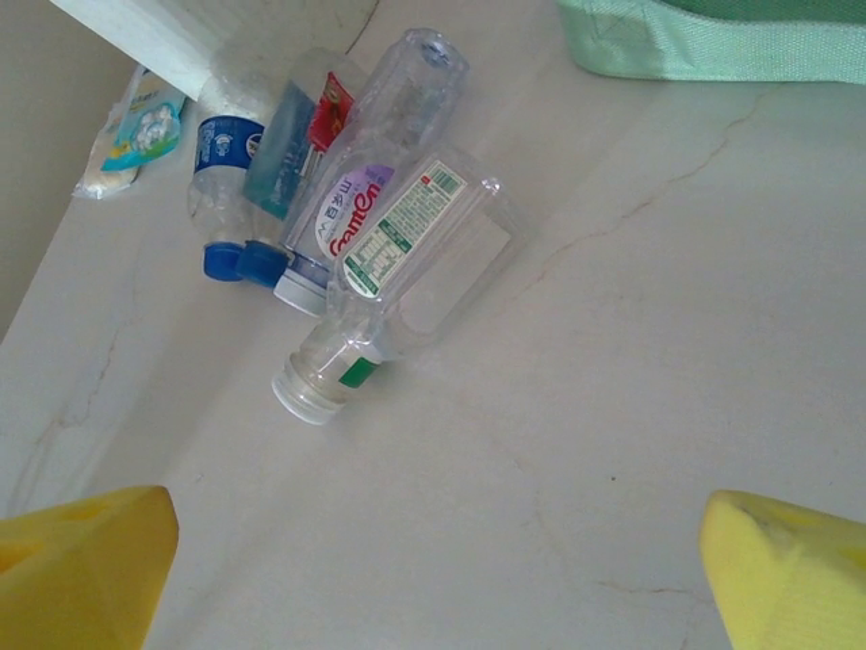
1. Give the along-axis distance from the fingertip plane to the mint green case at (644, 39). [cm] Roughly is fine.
approximately 23 centimeters
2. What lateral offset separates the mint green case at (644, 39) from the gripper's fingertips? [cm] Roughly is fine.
right by 10 centimeters
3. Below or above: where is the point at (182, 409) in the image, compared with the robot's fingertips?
above
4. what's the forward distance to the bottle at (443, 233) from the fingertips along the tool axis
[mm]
approximately 177 millimeters
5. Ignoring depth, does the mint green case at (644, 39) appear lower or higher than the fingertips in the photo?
higher
